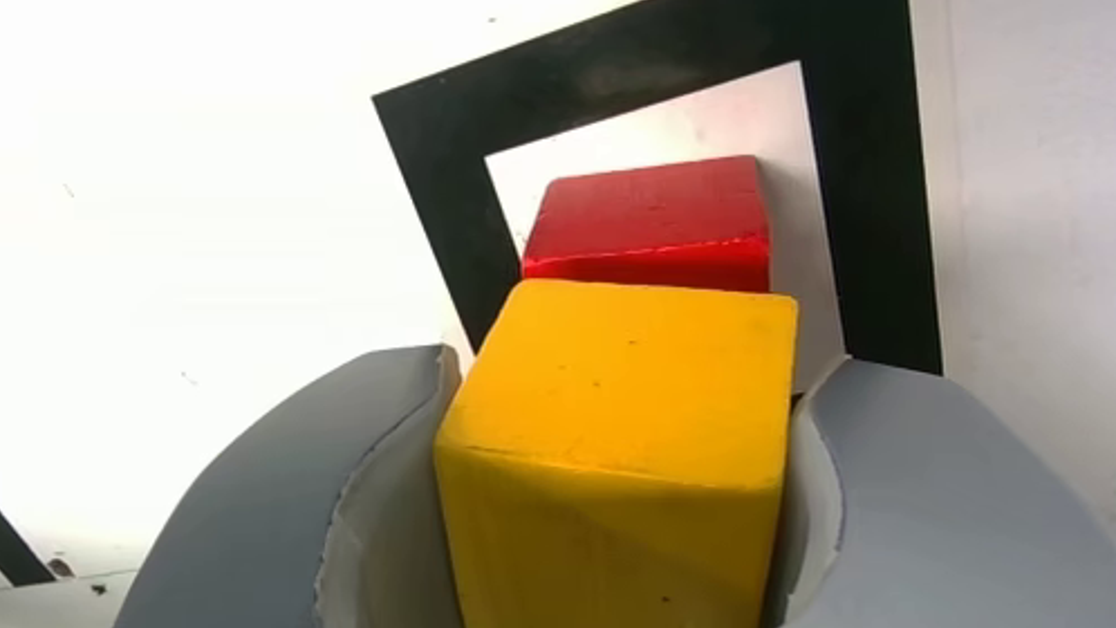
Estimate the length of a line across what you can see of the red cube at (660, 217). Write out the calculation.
True span ≈ 4.3 cm
Edge pixels: (538, 210), (770, 225)
Span in pixels = √((770 - 538)² + (225 - 210)²) = 232 px
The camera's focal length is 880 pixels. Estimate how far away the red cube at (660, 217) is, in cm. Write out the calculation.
Distance = focal length × true span / span in pixels = 880 × 4.3 / 232 = 16.3 cm
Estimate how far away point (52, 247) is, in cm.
21.3
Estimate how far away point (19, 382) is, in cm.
24.2
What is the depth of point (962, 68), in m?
0.152
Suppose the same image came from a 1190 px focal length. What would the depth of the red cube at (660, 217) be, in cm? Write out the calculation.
Distance = focal length × true span / span in pixels = 1190 × 4.3 / 232 = 22.1 cm
